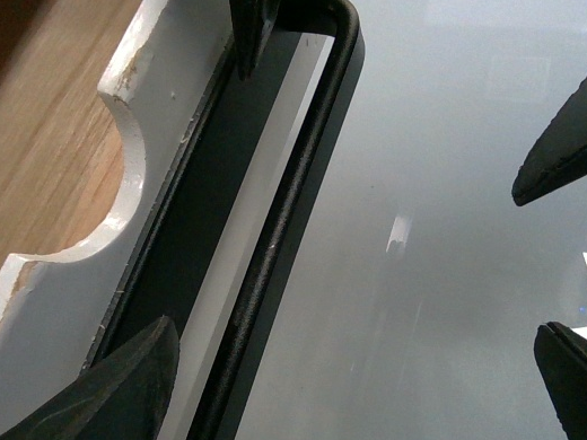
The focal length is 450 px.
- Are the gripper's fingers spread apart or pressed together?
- The gripper's fingers are spread apart.
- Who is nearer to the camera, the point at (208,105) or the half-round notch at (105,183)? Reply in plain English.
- Comparing the point at (208,105) and the half-round notch at (105,183), the smaller distance from the camera belongs to the point at (208,105).
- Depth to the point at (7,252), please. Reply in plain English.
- The scene depth at the point at (7,252) is 19.2 cm.
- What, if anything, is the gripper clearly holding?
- Nothing clearly
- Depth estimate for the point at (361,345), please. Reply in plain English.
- The range from the camera to the point at (361,345) is 26.2 cm.
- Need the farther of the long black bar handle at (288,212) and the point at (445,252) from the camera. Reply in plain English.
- Between the long black bar handle at (288,212) and the point at (445,252), the more distant from the lens is the point at (445,252).
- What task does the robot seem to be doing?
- Opening or closing something by its handle
